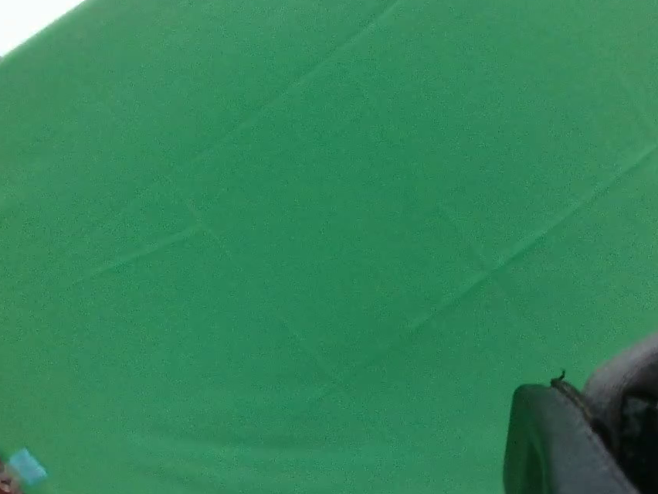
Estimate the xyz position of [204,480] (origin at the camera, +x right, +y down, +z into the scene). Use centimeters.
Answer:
(-12.2, 22.8, 67.6)

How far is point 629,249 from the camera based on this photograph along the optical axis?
67.0 cm

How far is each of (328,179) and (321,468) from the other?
0.949 feet

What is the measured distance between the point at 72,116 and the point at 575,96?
1.424 feet

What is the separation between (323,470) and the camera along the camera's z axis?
27.18 inches

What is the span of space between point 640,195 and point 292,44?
349 millimetres

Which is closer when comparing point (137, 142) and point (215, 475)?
point (137, 142)

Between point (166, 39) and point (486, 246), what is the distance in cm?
33.6

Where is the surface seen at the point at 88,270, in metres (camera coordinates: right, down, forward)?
(-0.213, 0.021, 0.614)

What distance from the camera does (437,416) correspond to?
0.691 m

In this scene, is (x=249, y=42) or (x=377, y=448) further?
(x=377, y=448)

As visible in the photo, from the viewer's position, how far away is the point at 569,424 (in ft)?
0.328

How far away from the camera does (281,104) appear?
23.56 inches

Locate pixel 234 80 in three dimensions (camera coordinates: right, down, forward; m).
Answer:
(-0.080, -0.140, 0.590)

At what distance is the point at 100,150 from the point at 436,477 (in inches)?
17.87

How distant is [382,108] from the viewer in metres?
0.609

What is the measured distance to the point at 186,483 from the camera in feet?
2.214

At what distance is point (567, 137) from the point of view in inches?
24.99

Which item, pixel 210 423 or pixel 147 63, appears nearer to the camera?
pixel 147 63

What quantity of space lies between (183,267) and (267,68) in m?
0.189

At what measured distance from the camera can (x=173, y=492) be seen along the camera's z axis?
675 mm
